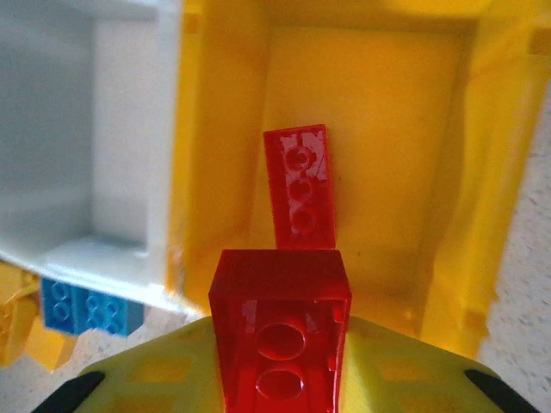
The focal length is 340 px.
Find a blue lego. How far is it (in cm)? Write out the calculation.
Pixel: (75, 310)
Endpoints: (42, 302), (138, 326)
Size in pixels = √((138 - 42)² + (326 - 302)²) = 99 px
True size ≈ 7.3 cm
Depth = focal length × true size / size in pixels = 340 × 7.3 / 99 = 25.1 cm
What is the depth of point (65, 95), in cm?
19.3
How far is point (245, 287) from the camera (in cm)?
7.7
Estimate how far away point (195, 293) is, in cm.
14.8
